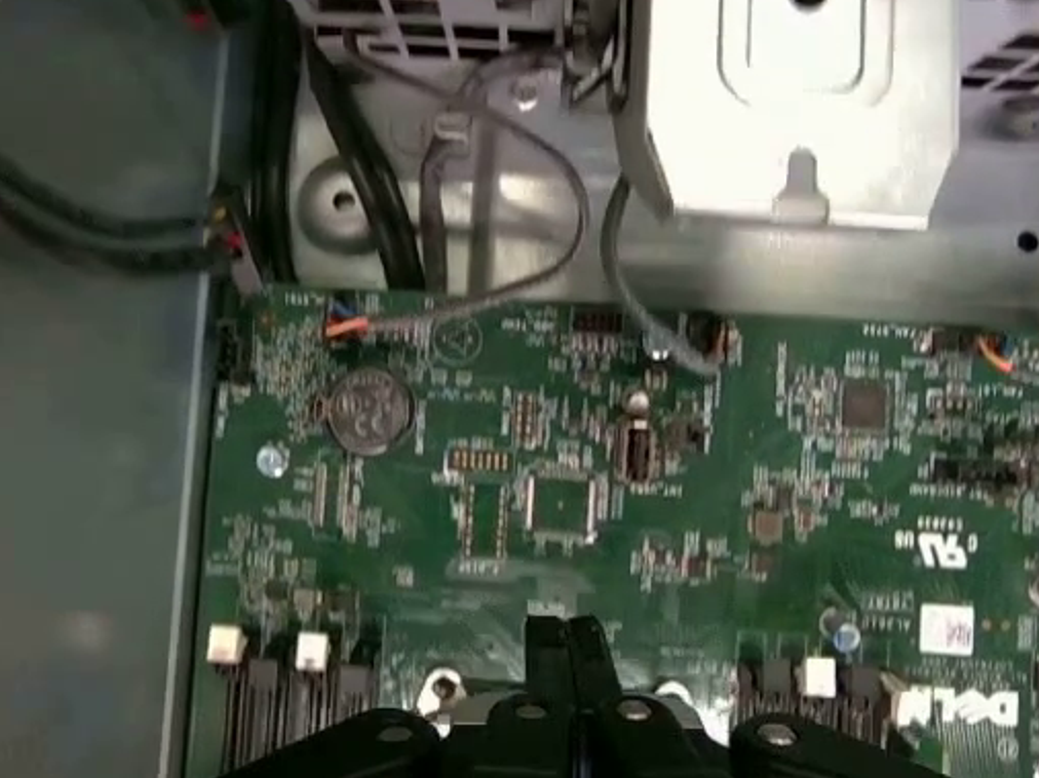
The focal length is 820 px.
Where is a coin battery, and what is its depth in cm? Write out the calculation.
Location: (368, 405)
Endpoints: (327, 411), (413, 411)
Apparent size = 413 - 327 = 86 px
Real size ~ 2.1 cm
Distance = focal length * real size / apparent size = 820 * 2.1 / 86 = 20.0 cm
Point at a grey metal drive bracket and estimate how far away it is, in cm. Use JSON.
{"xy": [795, 11], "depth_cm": 12.4}
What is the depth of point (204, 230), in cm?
17.0
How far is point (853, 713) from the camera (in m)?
0.189
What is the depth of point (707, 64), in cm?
12.4
